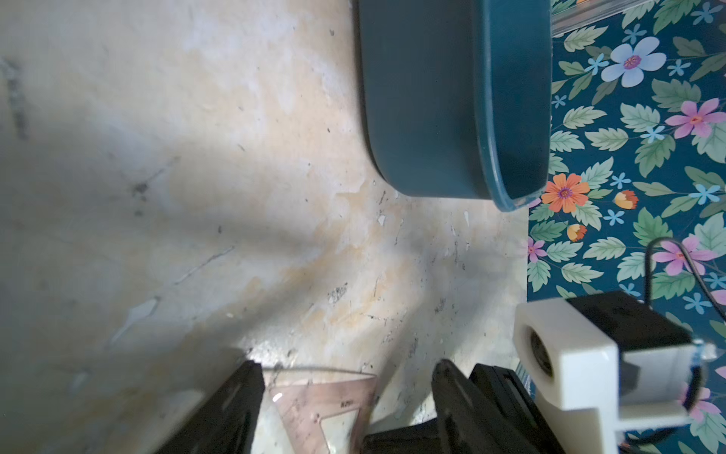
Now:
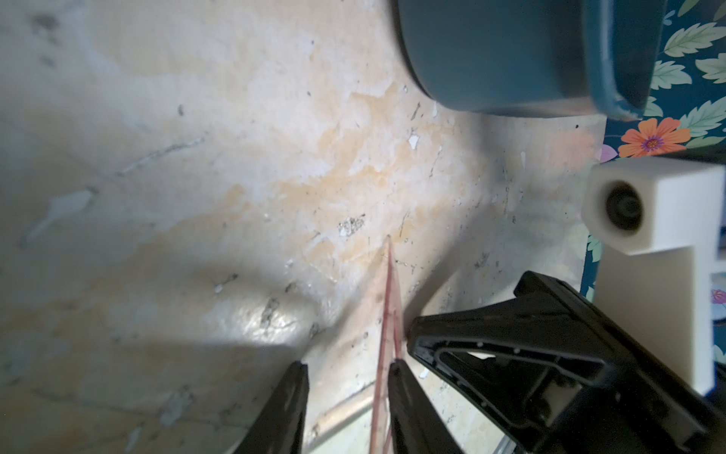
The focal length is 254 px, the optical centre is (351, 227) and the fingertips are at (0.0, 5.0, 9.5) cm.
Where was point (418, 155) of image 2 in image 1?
[385, 229]
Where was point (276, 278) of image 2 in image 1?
[280, 347]
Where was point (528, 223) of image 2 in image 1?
[476, 266]
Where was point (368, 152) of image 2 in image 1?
[348, 234]
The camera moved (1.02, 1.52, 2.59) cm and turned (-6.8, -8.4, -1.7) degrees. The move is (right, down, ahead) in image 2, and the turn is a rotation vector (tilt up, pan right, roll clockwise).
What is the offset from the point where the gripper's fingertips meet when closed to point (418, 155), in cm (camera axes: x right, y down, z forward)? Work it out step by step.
Match in image 1: (385, 229)
Lens distortion: small, but non-square pixels can throw off triangulation
Depth ≈ 11.3 cm
Right of the camera ≈ 3.0 cm
Down from the camera ≈ -3.0 cm
From the fingertips = (right, down, depth) − fingertips = (3.0, -3.0, 11.3) − (0.0, 5.0, 9.5) = (3.0, -8.0, 1.8) cm
Between the fingers? no
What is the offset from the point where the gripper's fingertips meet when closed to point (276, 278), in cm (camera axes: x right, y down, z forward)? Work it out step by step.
Match in image 1: (280, 347)
Lens distortion: small
Without the rotation = (280, 347) rotated by (6.8, 8.4, 1.7) degrees = (318, 308)
Parallax in x = 318 − 276 = 42 px
Pixels from centre = 318 − 351 = -33 px
Depth = (focal length × move right − pixels from centre × move ahead) / parallax = (254 × 1.02 − (-33) × 2.59) / 42 = (259.08 − (-85.47)) / 42 = 344.55 / 42 = 8.2 cm
Right of the camera = (x − centre x) × depth / focal length = (276 − 351) × 8.2 / 254 = -2.4 cm
Down from the camera = (y − centre y) × depth / focal length = (278 − 227) × 8.2 / 254 = 1.6 cm
From the fingertips = (right, down, depth) − fingertips = (-2.4, 1.6, 8.2) − (0.0, 5.0, 9.5) = (-2.4, -3.4, -1.3) cm
Between the fingers? no
